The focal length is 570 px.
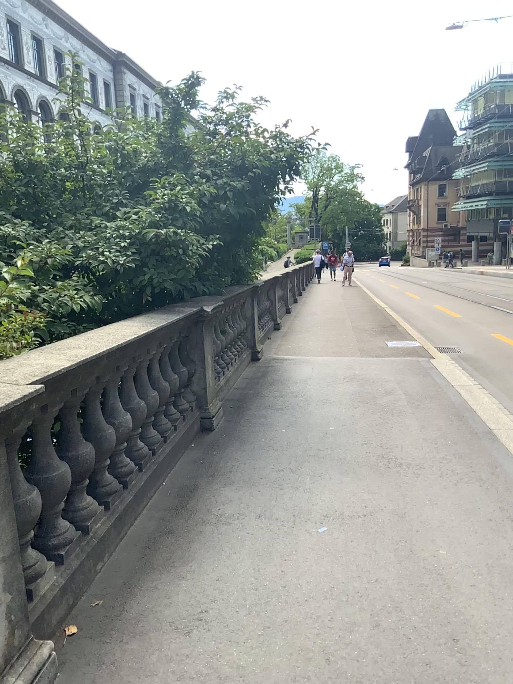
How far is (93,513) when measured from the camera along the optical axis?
271cm

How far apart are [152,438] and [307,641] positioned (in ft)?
6.09

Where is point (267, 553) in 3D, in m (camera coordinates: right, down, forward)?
(0.06, 1.05, 2.74)

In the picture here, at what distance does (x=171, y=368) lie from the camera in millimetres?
4074

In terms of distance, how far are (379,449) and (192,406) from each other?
150 cm

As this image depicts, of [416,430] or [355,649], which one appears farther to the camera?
[416,430]

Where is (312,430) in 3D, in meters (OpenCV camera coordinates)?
(0.46, 0.76, 4.54)

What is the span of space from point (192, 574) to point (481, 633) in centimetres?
121

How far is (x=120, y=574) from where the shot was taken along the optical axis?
2.56m

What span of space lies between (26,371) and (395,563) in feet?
6.06

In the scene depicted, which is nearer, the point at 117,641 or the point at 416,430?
the point at 117,641

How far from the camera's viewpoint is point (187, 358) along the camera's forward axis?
4457mm

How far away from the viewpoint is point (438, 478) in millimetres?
3555

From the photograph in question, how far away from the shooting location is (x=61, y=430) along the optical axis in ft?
7.95

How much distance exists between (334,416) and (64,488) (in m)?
2.80

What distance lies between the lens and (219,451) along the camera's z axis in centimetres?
414

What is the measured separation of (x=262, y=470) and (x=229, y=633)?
1616mm

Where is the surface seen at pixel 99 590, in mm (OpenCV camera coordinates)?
(-674, 1102, 2447)

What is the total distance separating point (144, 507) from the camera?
3195 millimetres

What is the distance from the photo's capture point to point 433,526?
2984 millimetres
